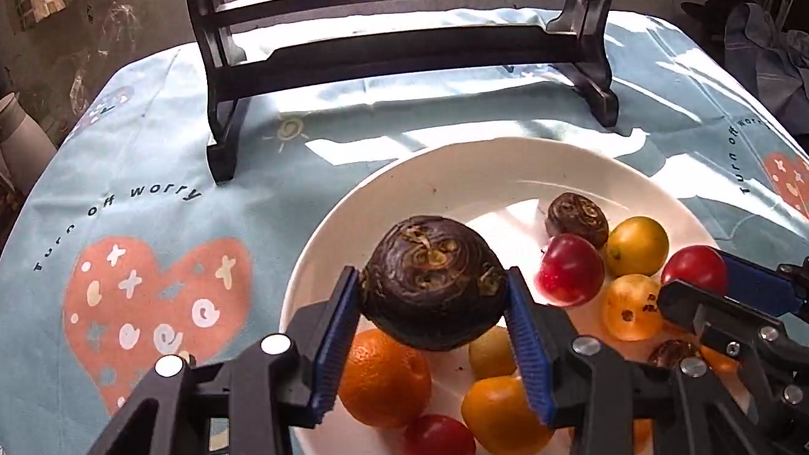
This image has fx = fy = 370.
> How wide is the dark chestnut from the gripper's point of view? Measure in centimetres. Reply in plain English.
The physical width of the dark chestnut comes out to 4.4cm.
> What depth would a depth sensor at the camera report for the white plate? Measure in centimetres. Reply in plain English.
Relative to the camera, the white plate sits at a depth of 24.7cm.
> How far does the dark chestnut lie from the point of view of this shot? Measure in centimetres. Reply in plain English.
From the viewpoint of this photo, the dark chestnut is 10.3cm away.
